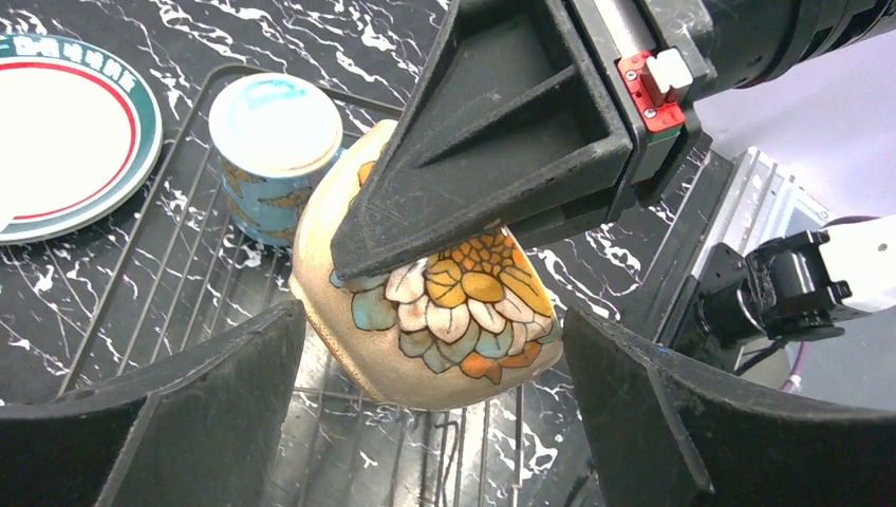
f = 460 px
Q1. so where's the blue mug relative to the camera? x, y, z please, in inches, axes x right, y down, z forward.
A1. [-4.2, -3.5, 11.6]

